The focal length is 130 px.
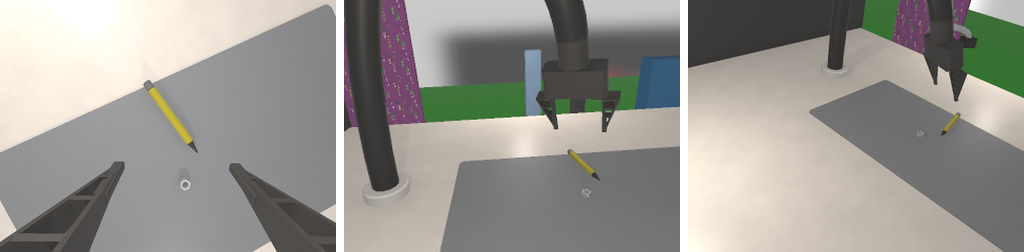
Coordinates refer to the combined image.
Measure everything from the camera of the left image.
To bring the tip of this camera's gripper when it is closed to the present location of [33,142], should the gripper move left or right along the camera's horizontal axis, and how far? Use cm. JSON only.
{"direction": "left", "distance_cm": 21.8}

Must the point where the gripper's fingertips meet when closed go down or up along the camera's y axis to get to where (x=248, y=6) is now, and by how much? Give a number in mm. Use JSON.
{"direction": "up", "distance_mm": 243}

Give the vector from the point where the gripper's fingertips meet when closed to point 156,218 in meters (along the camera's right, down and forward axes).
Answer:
(-0.027, 0.121, 0.111)

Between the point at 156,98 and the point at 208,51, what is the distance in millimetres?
123

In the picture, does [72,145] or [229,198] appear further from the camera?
[229,198]

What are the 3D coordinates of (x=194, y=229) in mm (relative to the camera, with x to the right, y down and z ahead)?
(46, 177, 231)

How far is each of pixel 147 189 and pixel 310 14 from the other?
1.384ft

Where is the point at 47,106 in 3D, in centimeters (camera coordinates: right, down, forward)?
(-19.0, -3.0, 21.3)

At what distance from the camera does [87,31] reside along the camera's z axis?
0.216m

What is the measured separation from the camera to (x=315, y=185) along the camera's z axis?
24.7 cm

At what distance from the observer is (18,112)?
21.0cm

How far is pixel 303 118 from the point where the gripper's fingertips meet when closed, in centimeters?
27.4

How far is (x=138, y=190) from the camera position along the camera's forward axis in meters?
0.223

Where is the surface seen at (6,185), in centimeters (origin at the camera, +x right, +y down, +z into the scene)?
(-24.9, 9.1, 20.8)

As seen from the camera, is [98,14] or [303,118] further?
[303,118]

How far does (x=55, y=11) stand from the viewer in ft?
0.696

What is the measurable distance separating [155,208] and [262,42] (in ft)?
1.118

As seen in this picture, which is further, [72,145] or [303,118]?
[303,118]

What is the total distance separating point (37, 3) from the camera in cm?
21.0

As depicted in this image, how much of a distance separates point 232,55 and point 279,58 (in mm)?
86

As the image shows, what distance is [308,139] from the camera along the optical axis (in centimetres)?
24.5

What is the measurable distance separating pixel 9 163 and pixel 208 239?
1.125 ft

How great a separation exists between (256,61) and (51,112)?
1.154 feet

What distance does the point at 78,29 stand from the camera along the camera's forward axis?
21.5 cm

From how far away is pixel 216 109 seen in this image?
23.2 cm
